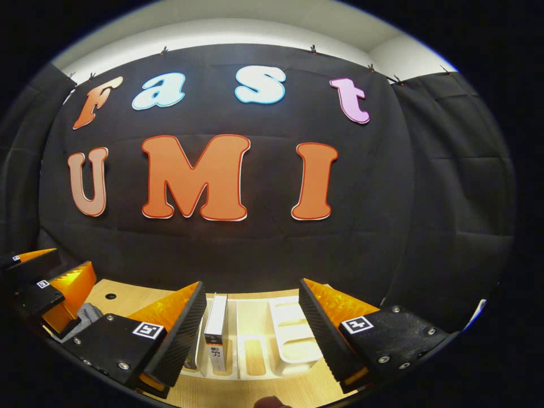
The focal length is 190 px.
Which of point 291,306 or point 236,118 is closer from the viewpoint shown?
point 291,306

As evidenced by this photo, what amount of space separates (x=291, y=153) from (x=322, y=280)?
59.6 centimetres

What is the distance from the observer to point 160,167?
1.553ft

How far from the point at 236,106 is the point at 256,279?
0.702m

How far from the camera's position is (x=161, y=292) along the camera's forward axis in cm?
57.5

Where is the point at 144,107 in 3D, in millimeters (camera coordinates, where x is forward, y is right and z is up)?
(422, -417, 387)

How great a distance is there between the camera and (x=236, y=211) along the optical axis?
1.824ft

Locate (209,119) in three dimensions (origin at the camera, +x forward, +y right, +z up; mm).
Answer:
(482, -183, 300)

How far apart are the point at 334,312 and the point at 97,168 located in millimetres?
759

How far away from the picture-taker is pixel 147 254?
536 mm

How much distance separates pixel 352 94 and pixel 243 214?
0.694m

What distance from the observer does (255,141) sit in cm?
52.2

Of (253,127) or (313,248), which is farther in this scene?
(313,248)

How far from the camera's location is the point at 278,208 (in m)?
0.584

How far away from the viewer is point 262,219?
58.3 centimetres

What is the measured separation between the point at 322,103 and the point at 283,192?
399mm

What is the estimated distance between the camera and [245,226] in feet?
1.898

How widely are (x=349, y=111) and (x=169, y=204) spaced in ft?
2.473

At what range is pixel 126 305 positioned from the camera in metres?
0.404

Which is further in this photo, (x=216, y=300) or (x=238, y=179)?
(x=238, y=179)

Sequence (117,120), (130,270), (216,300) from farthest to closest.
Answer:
(130,270), (117,120), (216,300)

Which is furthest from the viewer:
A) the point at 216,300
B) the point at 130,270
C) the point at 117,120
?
the point at 130,270

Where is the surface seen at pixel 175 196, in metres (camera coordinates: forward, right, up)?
(0.505, -0.295, 0.027)
